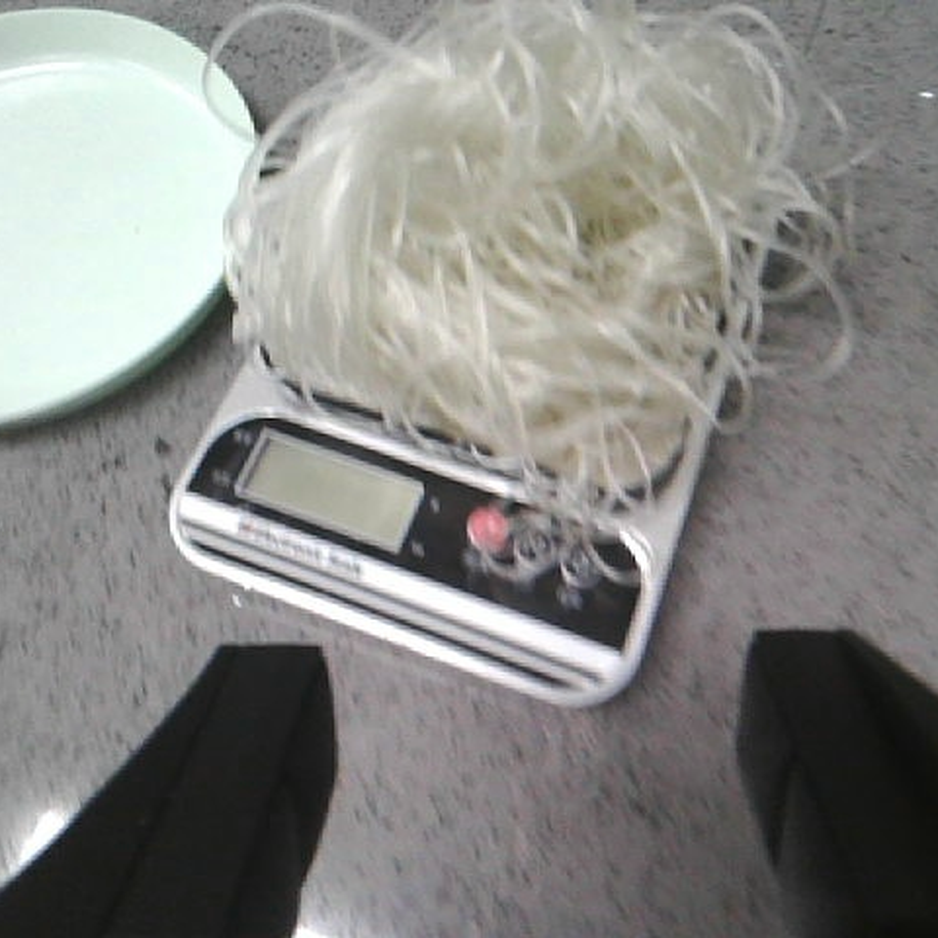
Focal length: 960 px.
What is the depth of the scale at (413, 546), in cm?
29.7
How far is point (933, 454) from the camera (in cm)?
31.7
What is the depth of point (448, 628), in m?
0.276
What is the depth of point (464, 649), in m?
0.275
